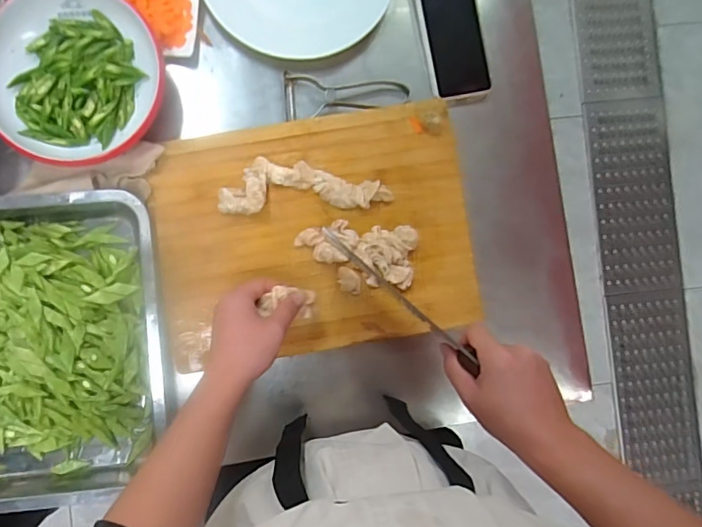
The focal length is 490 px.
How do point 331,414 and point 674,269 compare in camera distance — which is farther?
point 674,269

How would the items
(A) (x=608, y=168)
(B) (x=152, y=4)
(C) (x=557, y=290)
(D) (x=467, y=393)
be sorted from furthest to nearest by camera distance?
(A) (x=608, y=168) > (C) (x=557, y=290) > (B) (x=152, y=4) > (D) (x=467, y=393)

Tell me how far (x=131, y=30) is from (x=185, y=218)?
0.746ft

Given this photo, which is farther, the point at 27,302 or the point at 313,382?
the point at 313,382

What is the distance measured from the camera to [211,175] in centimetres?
56.7

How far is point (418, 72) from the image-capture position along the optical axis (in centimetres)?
64.0

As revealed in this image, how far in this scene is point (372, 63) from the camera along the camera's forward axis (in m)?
0.632

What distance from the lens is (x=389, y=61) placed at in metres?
0.637

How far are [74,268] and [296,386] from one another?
301 mm

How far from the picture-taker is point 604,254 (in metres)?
1.591

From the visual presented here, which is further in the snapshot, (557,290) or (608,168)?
(608,168)

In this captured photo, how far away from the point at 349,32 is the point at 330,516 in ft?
1.799

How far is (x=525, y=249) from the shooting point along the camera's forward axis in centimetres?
66.6

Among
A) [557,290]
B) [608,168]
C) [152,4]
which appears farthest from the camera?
[608,168]

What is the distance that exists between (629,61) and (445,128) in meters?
1.306

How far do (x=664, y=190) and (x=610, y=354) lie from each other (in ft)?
1.722

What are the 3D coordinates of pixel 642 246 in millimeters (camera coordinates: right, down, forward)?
(853, -45, 1596)

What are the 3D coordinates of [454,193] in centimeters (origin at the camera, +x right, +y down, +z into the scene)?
(12.2, -8.4, 62.8)

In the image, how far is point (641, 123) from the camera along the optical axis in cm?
159.4

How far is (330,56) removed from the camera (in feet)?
2.044

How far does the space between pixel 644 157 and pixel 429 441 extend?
4.722 ft

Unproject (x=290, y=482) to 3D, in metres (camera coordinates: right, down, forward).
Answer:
(-0.055, 0.197, 0.429)

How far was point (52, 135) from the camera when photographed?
52.9 cm
